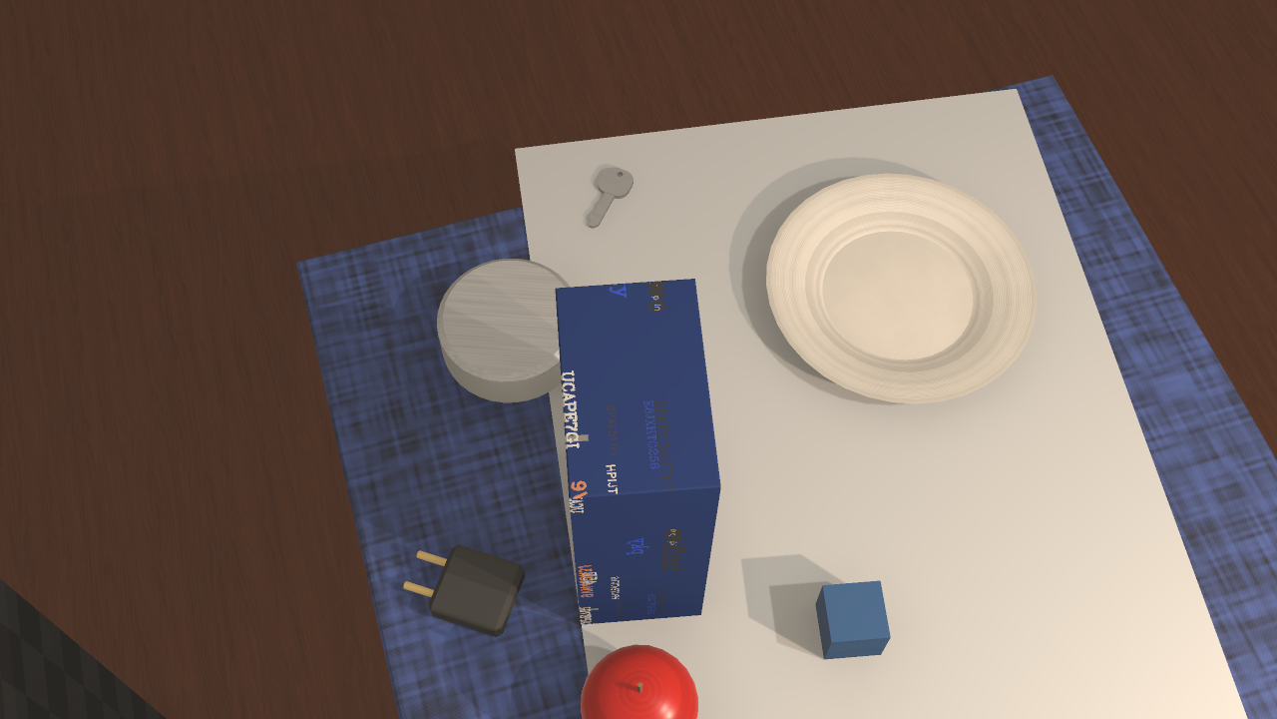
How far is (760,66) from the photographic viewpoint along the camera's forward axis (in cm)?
202.6

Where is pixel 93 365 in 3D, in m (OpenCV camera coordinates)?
(-0.708, 0.008, 1.777)

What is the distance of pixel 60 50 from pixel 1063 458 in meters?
1.729

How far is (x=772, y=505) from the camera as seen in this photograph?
2.595ft

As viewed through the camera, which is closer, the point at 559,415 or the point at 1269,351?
the point at 559,415

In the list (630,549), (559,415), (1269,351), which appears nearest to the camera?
(630,549)

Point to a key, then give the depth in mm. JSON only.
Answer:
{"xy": [611, 191], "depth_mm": 892}

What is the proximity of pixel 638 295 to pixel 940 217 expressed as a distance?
305mm

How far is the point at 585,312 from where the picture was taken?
2.109 feet

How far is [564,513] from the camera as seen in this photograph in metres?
0.789

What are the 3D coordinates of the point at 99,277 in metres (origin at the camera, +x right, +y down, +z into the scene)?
(-0.726, -0.111, 1.841)

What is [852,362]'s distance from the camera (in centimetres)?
82.4

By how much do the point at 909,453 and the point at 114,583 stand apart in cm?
116.2

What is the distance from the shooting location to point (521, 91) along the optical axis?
2.000m

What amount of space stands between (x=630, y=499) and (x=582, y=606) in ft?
0.471

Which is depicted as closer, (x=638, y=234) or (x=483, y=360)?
(x=483, y=360)

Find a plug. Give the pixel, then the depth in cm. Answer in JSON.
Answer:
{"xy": [473, 589], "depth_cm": 75.1}

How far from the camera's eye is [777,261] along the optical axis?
85.3 cm

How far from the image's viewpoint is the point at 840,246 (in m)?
0.871
